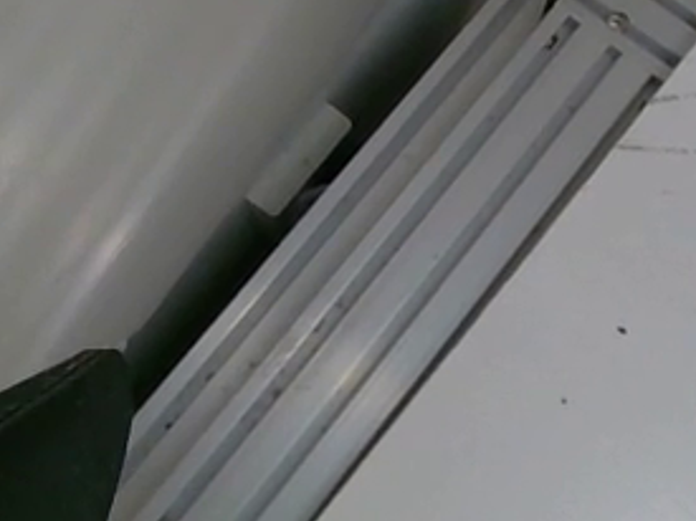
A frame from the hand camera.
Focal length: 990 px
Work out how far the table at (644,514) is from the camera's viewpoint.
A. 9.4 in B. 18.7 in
B.
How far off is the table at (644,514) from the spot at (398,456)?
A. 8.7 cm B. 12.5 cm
B.
